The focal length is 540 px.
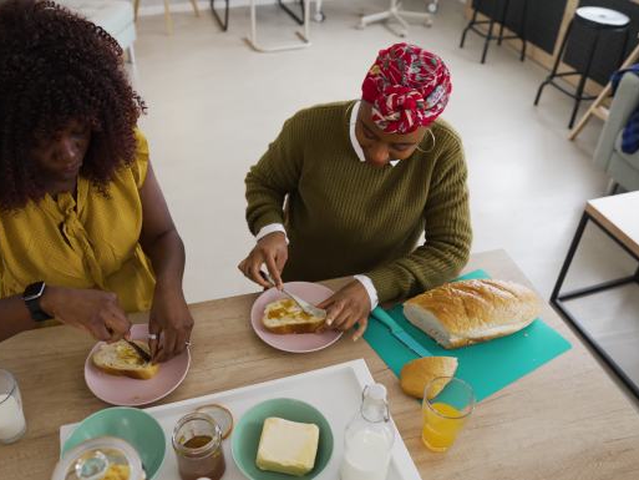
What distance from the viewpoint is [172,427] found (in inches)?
38.6

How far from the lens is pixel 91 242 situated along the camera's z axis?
48.6 inches

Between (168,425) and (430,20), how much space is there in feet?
16.6

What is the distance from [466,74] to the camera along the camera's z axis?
441 centimetres

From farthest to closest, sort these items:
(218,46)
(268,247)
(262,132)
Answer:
(218,46)
(262,132)
(268,247)

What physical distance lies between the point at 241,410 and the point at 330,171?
65 centimetres

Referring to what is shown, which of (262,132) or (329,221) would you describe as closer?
(329,221)

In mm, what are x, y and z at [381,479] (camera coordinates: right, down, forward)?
(102, 394, 899)

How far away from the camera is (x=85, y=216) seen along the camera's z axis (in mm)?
1199

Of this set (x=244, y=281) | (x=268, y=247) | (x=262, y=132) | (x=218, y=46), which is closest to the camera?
(x=268, y=247)

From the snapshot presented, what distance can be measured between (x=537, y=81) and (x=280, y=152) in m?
3.59

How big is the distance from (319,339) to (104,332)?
44 cm

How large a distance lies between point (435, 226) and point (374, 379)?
48cm

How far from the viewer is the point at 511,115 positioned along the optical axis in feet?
12.9

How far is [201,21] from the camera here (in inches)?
204

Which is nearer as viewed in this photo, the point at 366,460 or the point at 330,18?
the point at 366,460

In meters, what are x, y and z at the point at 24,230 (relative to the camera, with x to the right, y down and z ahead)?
(-0.64, -0.02, 1.15)

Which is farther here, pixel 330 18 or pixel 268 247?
pixel 330 18

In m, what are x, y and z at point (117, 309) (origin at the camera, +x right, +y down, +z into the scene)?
(-0.39, 0.13, 1.02)

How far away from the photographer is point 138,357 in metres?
1.08

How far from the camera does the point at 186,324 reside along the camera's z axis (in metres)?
1.12

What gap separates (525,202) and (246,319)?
92.1 inches

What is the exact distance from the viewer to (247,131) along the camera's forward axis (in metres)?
3.57
